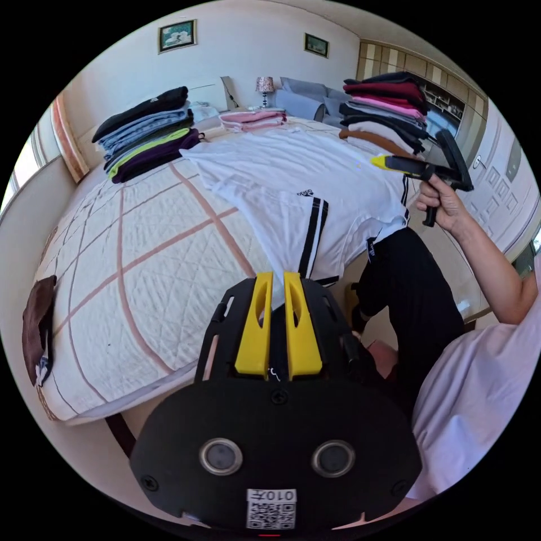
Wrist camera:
distance camera the spot at pixel column 317, row 244
(in cm) Use a full sentence.
The spot at pixel column 317, row 244 appears at a camera distance of 23.6 centimeters.

Guess how far the spot at pixel column 308, row 270 is from the lens. (in cm) Use a full sentence.
The z-distance from the camera to the spot at pixel column 308, row 270 is 23.0 centimeters.

How far away from the viewer does the spot at pixel column 131, row 266 sit in cm? Use a full sentence.
The range from the camera to the spot at pixel column 131, row 266 is 18.7 centimeters.

Check which of the spot at pixel column 257, row 247 and the spot at pixel column 302, row 332 is farther from the camera. Use a full sentence.
Looking at the spot at pixel column 257, row 247 and the spot at pixel column 302, row 332, the one further back is the spot at pixel column 257, row 247.

Work out how far the spot at pixel column 216, row 155 is from the camera's viewpoint. (in cm) Use a full sentence.
Relative to the camera, the spot at pixel column 216, row 155 sits at a depth of 36.5 centimeters.

Please report the distance between the lens and the spot at pixel column 322, row 240. (in cm) Use a full sentence.
Seen from the camera, the spot at pixel column 322, row 240 lies at a depth of 24.9 centimeters.

Give an estimate of the distance between the spot at pixel column 131, row 266 and the spot at pixel column 322, row 240. (in cm) Use a full sentence.
In the real scene, the spot at pixel column 131, row 266 and the spot at pixel column 322, row 240 are separated by 31.1 centimeters, point to point.

